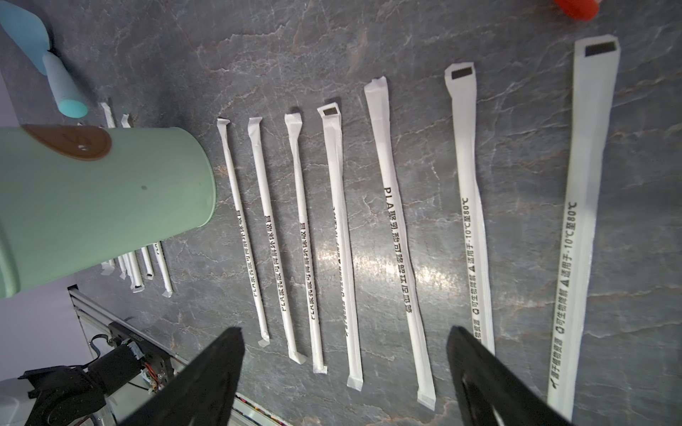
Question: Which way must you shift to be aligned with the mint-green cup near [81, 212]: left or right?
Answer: The side of the gripper that the mint-green cup near [81, 212] is on is the left.

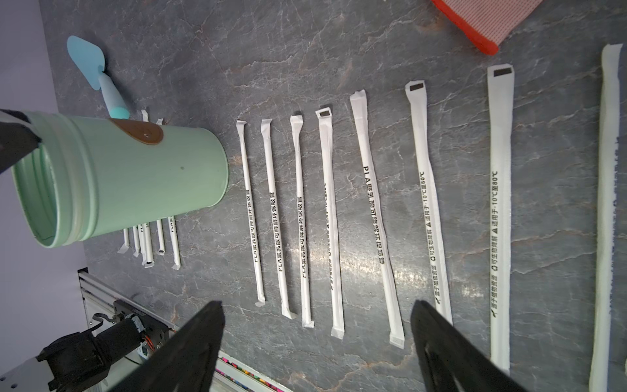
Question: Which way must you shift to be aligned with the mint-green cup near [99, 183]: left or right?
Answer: The side of the gripper that the mint-green cup near [99, 183] is on is the left.

